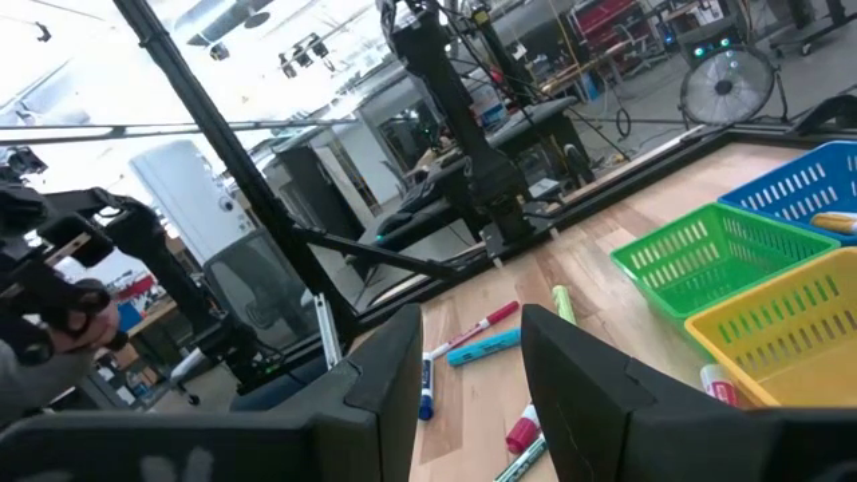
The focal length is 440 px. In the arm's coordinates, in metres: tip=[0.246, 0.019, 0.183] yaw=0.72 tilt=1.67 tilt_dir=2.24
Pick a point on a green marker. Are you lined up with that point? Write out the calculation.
Green marker: at (560, 292)
Where the gripper would land if lowered straight down: below the picture
Gap right in the picture ≈ 0.065 m
Gap up in the picture ≈ 0.383 m
Picture right, in the arm's axes = (cos(yaw), sin(yaw)) = (cos(0.72), sin(0.72)) = (0.752, 0.659)
Picture up, in the arm's axes = (-sin(yaw), cos(yaw)) = (-0.659, 0.752)
Move = gap right × picture right + gap up × picture up = 0.065 × (0.752, 0.659) + 0.383 × (-0.659, 0.752) = (-0.204, 0.331) m
Goal = tip + move = (0.246, 0.019) + (-0.204, 0.331) = (0.042, 0.350) m
Distance to move = √((-0.204)² + 0.331²) = 0.389 m
Lined up (within 0.02 m)? 0.389 ≥ 0.02, so no
